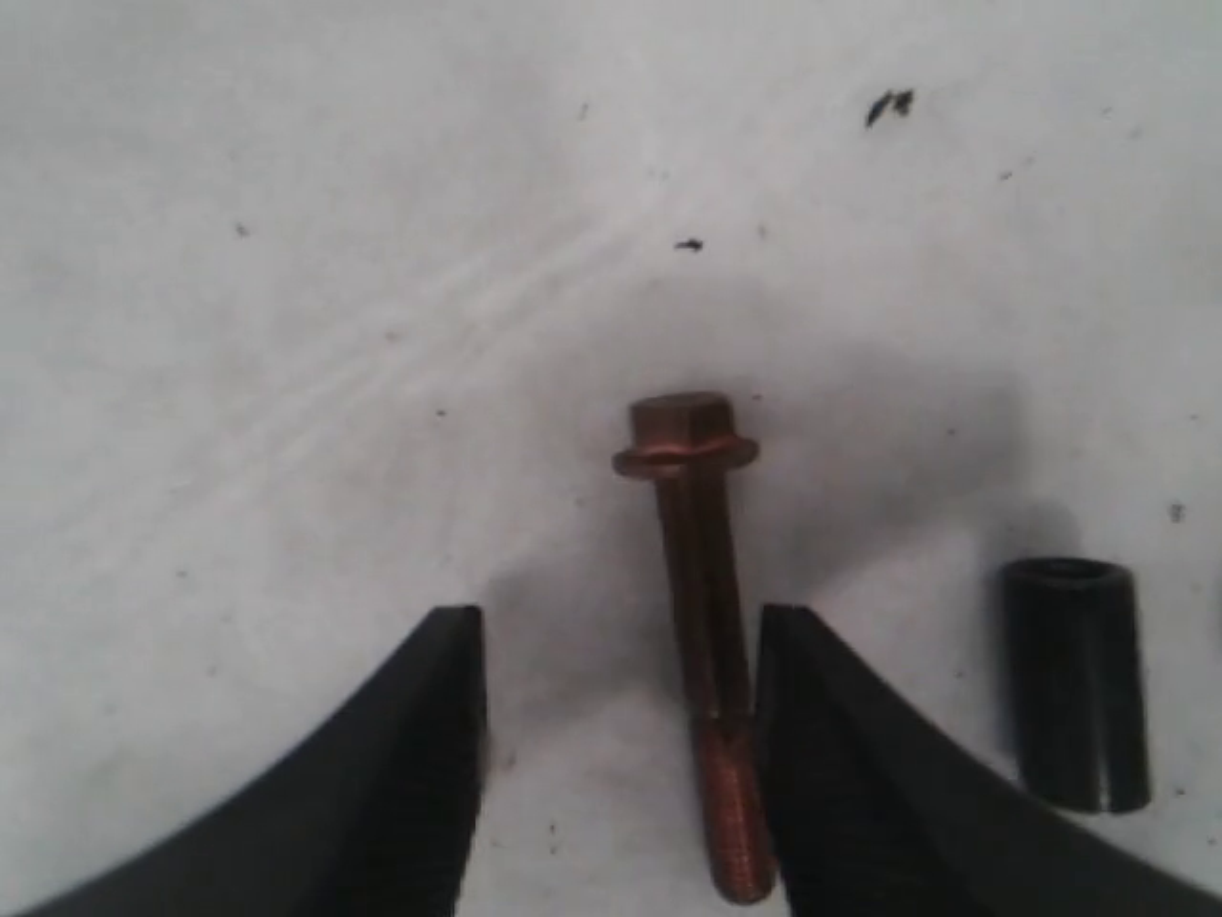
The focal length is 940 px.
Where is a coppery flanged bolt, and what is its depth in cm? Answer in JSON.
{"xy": [697, 575], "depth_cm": 13.1}
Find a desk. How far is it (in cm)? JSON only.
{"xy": [289, 287], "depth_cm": 13.2}
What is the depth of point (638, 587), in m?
0.141
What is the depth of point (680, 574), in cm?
13.2
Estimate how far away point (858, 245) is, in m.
0.145
